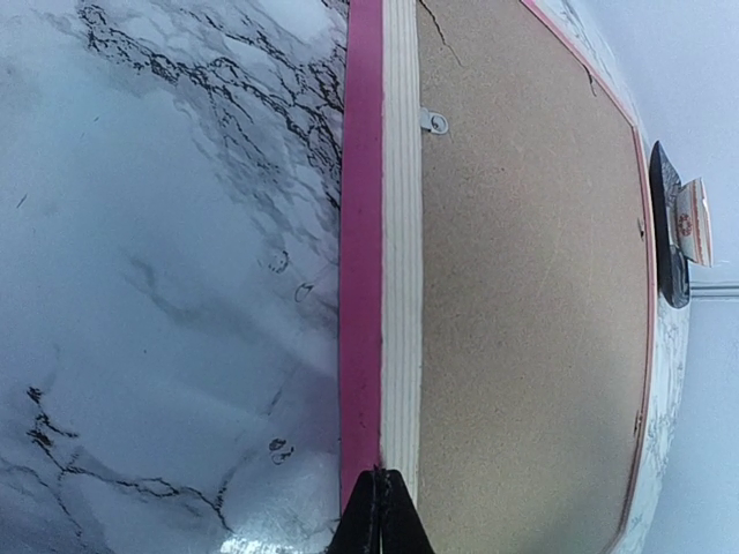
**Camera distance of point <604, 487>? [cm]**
22.9 centimeters

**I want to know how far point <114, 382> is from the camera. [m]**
0.072 meters

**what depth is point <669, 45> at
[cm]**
31.9 centimeters

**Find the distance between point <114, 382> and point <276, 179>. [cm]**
6.5 centimeters

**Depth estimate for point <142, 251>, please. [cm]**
7.8 centimeters

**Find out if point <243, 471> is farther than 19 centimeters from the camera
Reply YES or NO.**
NO

